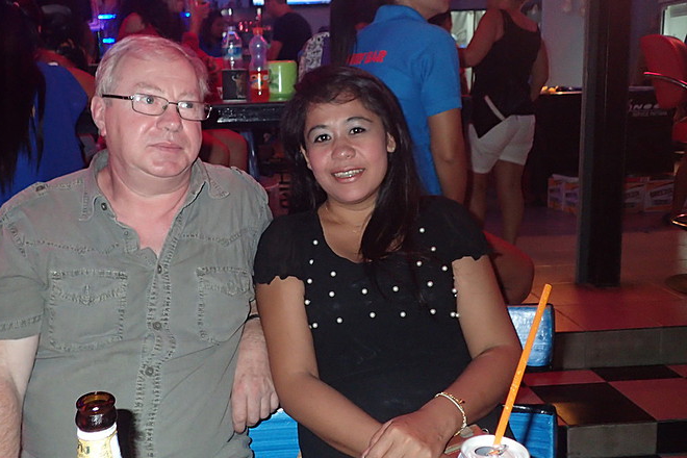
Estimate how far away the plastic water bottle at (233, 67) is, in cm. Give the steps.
Edge pixels: (233, 25), (233, 101)
Real span ≈ 24.8 cm
Span in pixels = 101 − 25 = 76 px
Focal length ≈ 670 px
Depth = focal length × real span ÷ span in pixels = 670 × 24.8 ÷ 76 = 218.6 cm
